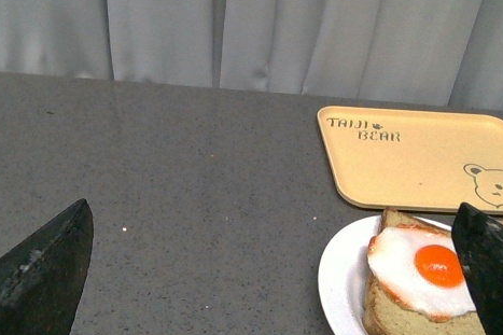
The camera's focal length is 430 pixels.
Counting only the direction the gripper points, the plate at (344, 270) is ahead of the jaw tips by 8.1 inches.
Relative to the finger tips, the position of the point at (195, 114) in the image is higher.
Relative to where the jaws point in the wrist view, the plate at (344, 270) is 9.4 inches down.
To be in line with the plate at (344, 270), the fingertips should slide 3.9 inches right.
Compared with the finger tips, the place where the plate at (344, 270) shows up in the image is lower.
